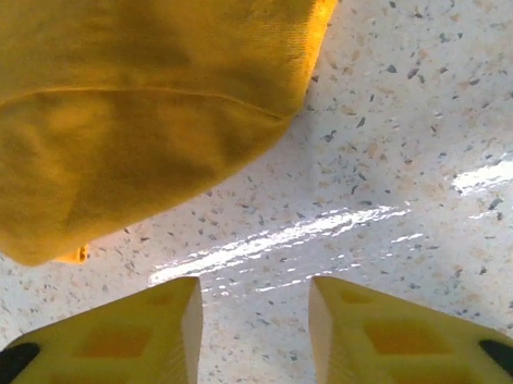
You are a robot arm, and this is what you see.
### how far do I still have to push forward to be even with the cloth @ (110,33)
Give it in mm. No need to be exact.
approximately 50 millimetres

### Could you work out how far sideways the hand needs to shift to line up with the cloth @ (110,33) (mm)? No need to be exact.
40 millimetres left

